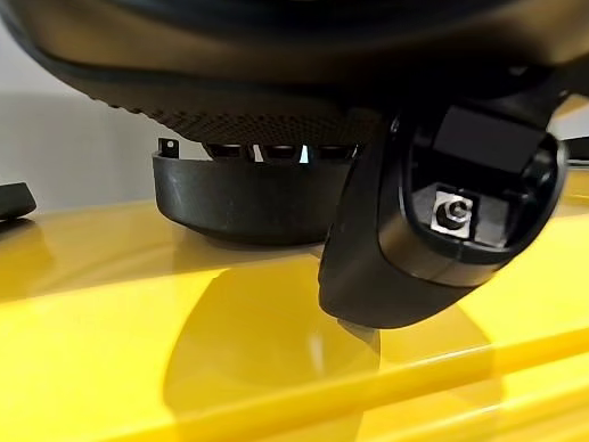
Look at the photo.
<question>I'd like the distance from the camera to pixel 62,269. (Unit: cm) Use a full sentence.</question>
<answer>In this image, the depth of pixel 62,269 is roughly 18.8 cm.</answer>
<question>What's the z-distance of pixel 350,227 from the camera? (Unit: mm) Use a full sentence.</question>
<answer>The estimated depth of pixel 350,227 from the camera is 74 mm.</answer>
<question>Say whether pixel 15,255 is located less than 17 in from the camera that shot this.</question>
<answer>Yes</answer>
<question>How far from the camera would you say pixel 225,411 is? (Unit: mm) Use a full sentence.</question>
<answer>Pixel 225,411 is at a depth of 89 mm.</answer>
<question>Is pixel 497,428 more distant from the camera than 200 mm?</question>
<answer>No</answer>
